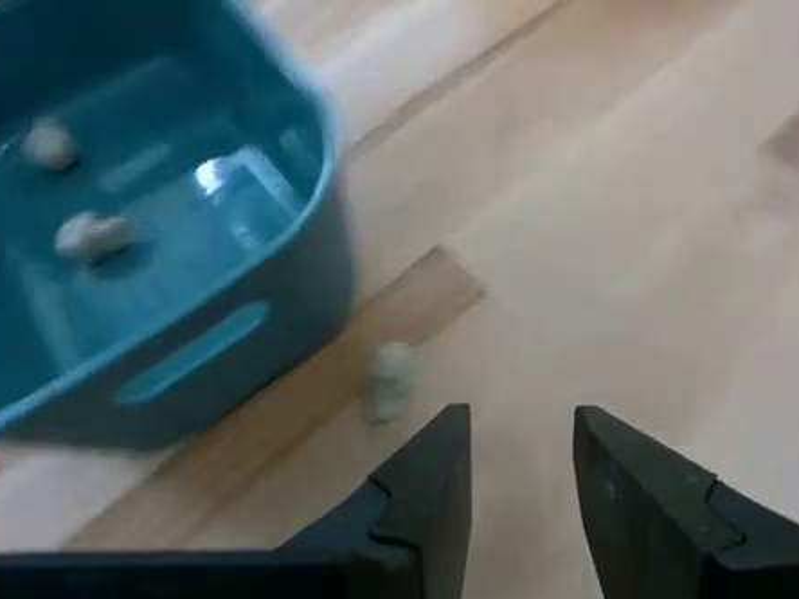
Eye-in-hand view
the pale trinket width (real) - 0.012m
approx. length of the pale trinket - 0.022m
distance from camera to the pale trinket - 0.158m
